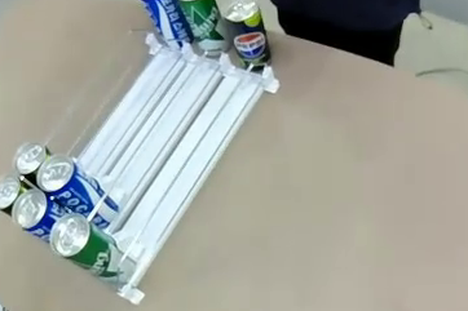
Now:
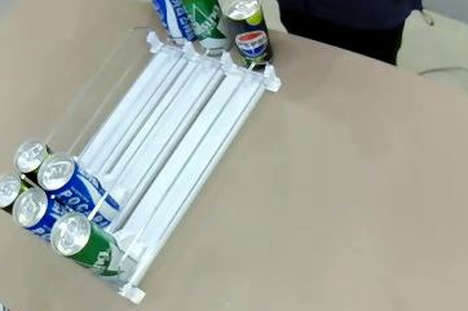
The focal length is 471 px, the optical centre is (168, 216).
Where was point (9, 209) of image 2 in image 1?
[8, 211]
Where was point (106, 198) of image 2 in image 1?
[105, 199]
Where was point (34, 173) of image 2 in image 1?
[33, 174]
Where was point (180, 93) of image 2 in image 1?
[179, 95]
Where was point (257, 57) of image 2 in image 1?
[256, 58]
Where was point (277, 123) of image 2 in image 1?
[275, 124]
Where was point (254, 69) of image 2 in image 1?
[252, 70]
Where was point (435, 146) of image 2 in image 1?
[433, 146]
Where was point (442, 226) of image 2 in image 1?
[441, 226]
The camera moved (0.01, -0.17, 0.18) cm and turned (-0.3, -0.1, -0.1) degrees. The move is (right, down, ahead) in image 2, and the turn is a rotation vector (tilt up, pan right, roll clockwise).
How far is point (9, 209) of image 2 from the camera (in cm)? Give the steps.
Match in image 1: (8, 211)
Lens distortion: too large to triangulate
Estimated depth ≈ 60.5 cm
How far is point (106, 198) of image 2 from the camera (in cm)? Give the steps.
Match in image 1: (105, 199)
Lens distortion: small
Without the rotation = (105, 199) rotated by (0.3, 0.1, 0.1) degrees = (106, 196)
Parallax in y = 196 − 198 = -2 px, too small to triangulate
Estimated depth ≈ 64.3 cm
